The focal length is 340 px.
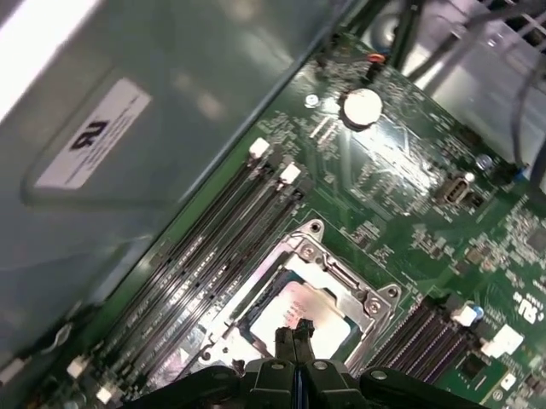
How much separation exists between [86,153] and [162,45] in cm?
3.1

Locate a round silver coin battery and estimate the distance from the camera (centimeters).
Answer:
(363,104), 18.1 centimeters

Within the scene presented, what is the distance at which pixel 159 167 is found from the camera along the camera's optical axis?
12.4 cm

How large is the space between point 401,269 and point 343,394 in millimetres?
111

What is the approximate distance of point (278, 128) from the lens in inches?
7.41

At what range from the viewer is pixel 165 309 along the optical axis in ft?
0.617

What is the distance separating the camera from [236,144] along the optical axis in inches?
7.38

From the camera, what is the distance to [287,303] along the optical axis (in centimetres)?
18.0

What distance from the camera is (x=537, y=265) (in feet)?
0.610

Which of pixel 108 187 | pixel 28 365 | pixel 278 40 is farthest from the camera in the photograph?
pixel 28 365

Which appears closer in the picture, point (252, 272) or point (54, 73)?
point (54, 73)

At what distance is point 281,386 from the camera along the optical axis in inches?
3.65

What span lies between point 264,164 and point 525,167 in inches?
5.12

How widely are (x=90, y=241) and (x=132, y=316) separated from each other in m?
0.084

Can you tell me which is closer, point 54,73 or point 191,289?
point 54,73

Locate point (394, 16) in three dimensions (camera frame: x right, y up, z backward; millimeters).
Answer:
(74, 117, -202)

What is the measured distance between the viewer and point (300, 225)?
0.187 metres

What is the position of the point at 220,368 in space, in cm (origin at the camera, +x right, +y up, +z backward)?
(-1.6, -4.9, -10.3)
